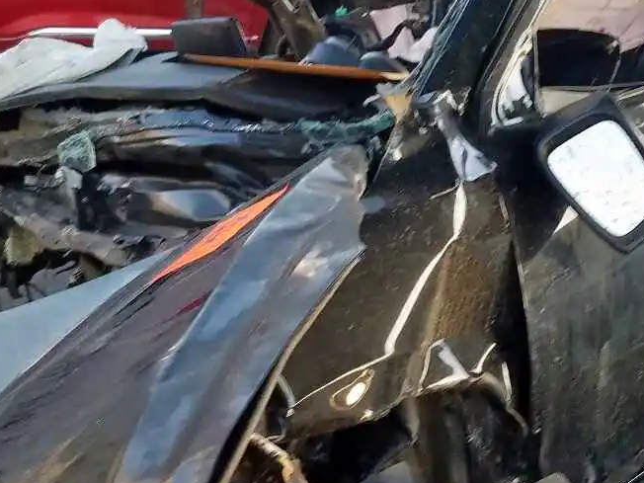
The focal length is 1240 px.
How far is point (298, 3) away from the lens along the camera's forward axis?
4043mm

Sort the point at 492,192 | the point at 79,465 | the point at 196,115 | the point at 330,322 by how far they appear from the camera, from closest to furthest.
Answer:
the point at 79,465, the point at 330,322, the point at 492,192, the point at 196,115

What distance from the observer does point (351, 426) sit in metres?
2.19

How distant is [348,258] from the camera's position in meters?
2.01

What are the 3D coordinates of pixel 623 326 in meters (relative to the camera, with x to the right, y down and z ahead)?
(0.68, 0.19, 2.81)

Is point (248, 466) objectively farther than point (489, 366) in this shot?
No

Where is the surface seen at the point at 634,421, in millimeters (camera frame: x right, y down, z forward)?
(742, 427, 2925)

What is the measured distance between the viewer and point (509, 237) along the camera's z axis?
2.53 m

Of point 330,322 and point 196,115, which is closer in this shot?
point 330,322

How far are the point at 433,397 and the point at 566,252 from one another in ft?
1.54

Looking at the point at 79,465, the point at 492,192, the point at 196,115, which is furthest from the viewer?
the point at 196,115

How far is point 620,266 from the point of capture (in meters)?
2.77

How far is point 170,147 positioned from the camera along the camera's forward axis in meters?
3.03

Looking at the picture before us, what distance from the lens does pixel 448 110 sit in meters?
2.64

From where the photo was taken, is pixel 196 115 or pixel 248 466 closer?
pixel 248 466

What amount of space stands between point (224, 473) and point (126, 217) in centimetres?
129

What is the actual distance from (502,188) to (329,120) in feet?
1.81

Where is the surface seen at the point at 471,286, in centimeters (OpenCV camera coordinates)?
(29, 9, 244)

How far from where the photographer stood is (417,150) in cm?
252

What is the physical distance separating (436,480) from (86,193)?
3.97 feet

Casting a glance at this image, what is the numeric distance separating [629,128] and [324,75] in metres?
0.84

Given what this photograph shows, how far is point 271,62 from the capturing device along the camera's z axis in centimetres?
330

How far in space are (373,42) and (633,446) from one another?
165 centimetres
